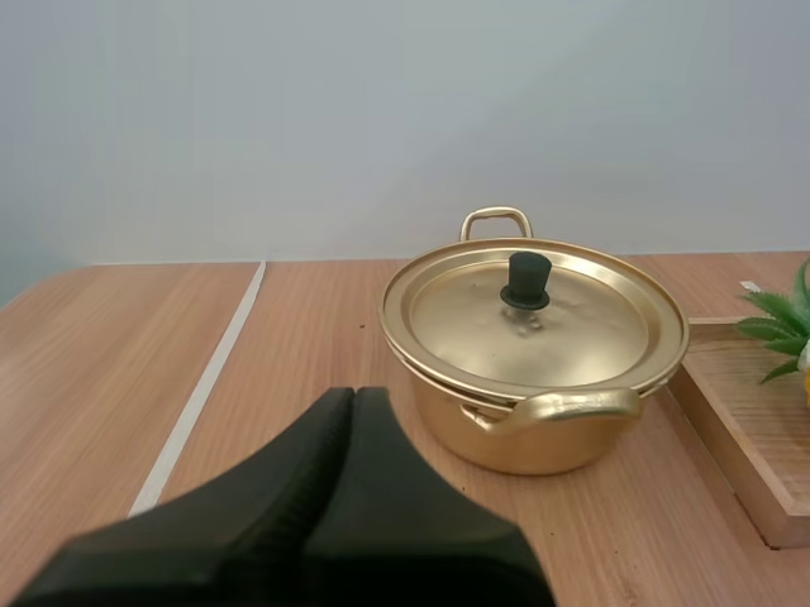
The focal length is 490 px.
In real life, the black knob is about 32 millimetres long.
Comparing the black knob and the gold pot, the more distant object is the black knob.
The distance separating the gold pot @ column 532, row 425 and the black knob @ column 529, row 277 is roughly 93 millimetres.
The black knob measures 21 millimetres across.
